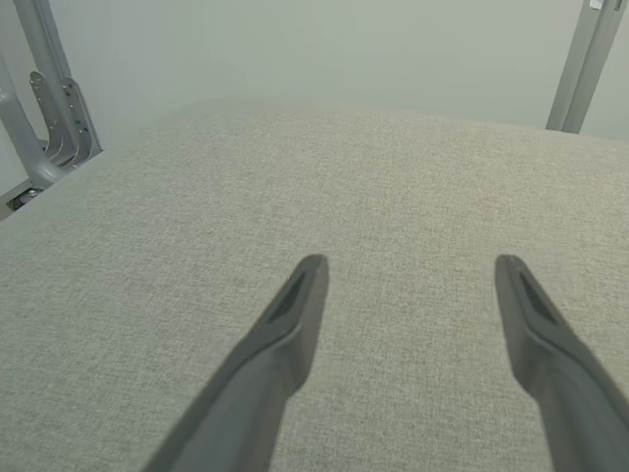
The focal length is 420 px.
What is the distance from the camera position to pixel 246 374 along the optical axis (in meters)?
0.076

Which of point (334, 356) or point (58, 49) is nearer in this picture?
point (334, 356)

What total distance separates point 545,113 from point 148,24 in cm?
76.9

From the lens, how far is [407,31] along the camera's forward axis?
2.345 ft

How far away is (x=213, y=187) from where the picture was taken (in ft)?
1.121

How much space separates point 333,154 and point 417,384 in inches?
9.17

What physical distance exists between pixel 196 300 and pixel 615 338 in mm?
239

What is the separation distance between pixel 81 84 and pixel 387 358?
0.997 metres

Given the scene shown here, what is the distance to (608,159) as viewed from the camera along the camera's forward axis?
1.204 ft

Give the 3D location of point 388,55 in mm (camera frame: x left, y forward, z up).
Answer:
(-134, 748, 329)

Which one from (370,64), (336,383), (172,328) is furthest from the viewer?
(370,64)

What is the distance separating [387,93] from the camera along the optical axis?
31.08 inches

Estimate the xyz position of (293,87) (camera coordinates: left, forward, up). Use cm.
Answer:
(3.9, 83.5, 28.9)

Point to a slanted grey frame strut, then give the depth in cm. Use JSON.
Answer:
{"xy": [43, 58], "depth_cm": 90.8}

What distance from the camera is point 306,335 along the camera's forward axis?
0.289 ft

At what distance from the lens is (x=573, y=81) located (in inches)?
26.56

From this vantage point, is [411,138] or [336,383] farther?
[411,138]

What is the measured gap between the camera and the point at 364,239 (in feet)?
0.917
